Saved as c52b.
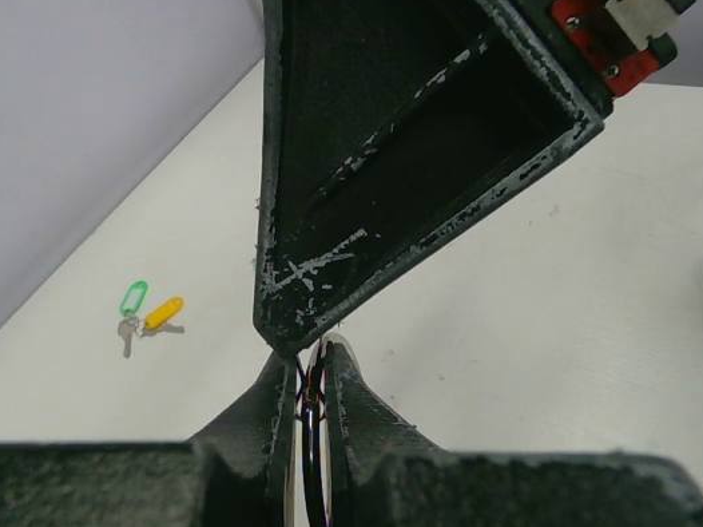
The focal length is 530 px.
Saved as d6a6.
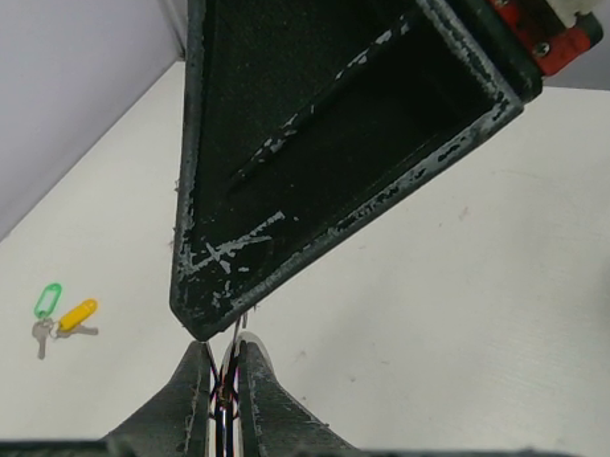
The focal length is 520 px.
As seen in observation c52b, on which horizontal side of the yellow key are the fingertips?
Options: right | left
right
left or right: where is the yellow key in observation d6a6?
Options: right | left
left
